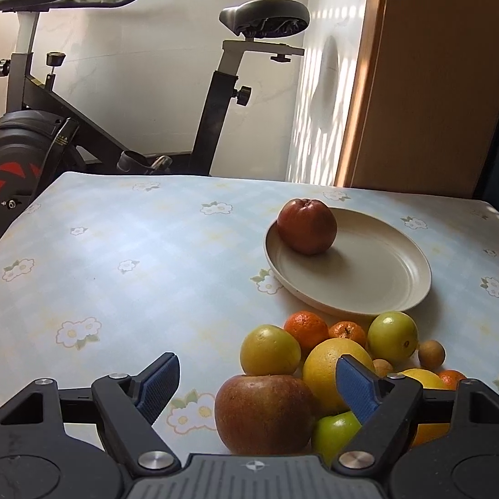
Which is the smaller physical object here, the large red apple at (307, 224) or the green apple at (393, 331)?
The green apple.

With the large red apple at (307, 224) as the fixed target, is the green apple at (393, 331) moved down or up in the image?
Up.

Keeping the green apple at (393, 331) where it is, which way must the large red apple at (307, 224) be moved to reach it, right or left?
Right.

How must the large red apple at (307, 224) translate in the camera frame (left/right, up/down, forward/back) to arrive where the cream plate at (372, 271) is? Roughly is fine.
81 millimeters right / 51 millimeters down / 17 millimeters forward.

